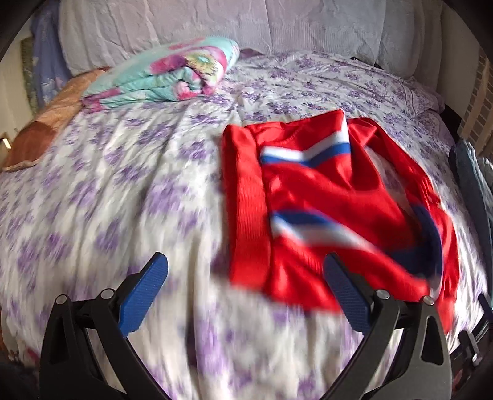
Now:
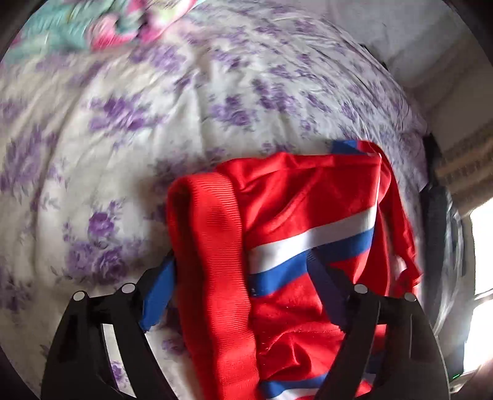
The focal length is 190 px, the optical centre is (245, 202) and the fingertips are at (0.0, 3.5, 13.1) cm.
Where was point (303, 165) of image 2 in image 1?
[291, 125]
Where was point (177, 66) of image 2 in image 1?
[226, 103]
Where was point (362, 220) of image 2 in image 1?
[333, 138]
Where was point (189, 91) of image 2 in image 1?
[234, 112]
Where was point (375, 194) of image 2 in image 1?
[340, 125]
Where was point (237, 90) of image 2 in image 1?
[259, 109]
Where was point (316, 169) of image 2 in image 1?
[300, 124]
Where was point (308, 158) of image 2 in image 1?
[294, 122]
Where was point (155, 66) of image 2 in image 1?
[215, 103]
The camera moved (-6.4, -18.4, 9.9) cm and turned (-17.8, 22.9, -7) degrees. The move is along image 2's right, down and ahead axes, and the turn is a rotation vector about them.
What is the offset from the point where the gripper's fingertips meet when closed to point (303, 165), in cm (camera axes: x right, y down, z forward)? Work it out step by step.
Same point in image 1: (291, 125)
Lens distortion: too large to triangulate
Estimated depth ≈ 15.9 cm
Right of the camera ≈ 5.1 cm
Down from the camera ≈ -3.2 cm
From the fingertips = (right, down, depth) − fingertips = (5.1, -3.2, 15.9) − (0.0, 3.5, 13.1) = (5.1, -6.7, 2.8) cm
Would closing now pinch that exact spot? no
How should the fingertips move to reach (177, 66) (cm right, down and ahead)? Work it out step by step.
Same point in image 1: (226, 103)
Lens distortion: too large to triangulate
Estimated depth ≈ 15.6 cm
Right of the camera ≈ -7.4 cm
Down from the camera ≈ -14.7 cm
From the fingertips = (right, down, depth) − fingertips = (-7.4, -14.7, 15.6) − (0.0, 3.5, 13.1) = (-7.4, -18.2, 2.5) cm
Would closing now pinch that exact spot? no
